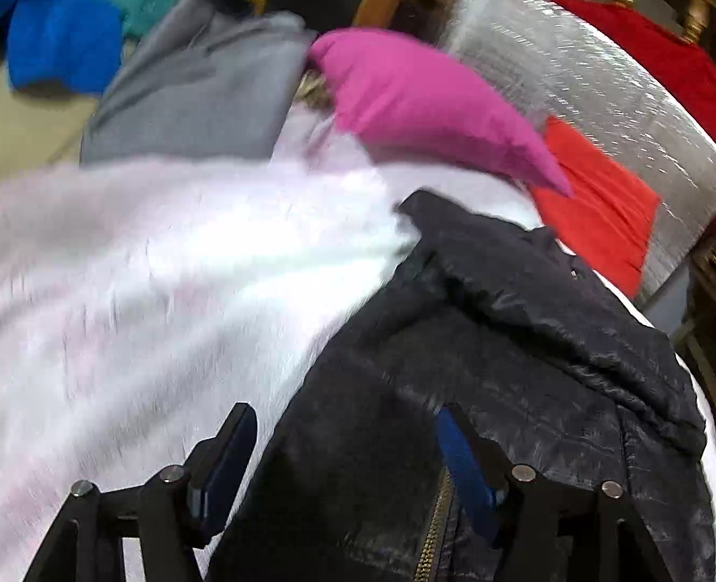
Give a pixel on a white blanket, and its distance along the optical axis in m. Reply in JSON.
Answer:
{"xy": [131, 277], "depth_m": 0.196}

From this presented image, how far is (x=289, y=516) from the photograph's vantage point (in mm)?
110

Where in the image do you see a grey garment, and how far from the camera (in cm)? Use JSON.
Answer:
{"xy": [200, 100], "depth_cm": 34.3}

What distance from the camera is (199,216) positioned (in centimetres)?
27.1

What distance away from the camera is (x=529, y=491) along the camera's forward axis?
0.062m

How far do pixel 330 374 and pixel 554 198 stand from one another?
0.757 metres

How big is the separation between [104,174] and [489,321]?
42.3cm

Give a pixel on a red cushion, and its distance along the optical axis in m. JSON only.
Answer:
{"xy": [597, 207], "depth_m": 0.659}

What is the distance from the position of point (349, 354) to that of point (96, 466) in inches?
5.97

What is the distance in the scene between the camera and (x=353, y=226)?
315mm

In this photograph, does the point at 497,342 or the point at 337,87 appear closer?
the point at 497,342

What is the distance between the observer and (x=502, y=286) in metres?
0.229

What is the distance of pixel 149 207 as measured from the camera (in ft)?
0.864

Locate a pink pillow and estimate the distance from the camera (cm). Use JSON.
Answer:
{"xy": [425, 100], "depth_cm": 34.4}

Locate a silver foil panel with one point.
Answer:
(586,79)

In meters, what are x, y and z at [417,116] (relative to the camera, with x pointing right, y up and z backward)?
(0.067, 0.197, -0.330)

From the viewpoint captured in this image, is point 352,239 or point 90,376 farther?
point 352,239

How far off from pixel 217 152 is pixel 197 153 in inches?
1.00

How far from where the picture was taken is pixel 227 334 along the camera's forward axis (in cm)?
18.8

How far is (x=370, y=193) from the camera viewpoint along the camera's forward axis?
39.9 cm

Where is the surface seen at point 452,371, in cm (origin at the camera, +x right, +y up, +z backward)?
(5.8, -4.8, -19.0)

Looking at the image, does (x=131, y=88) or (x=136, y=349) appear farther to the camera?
(x=131, y=88)

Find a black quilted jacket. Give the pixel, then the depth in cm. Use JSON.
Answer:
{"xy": [506, 384], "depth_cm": 19.2}
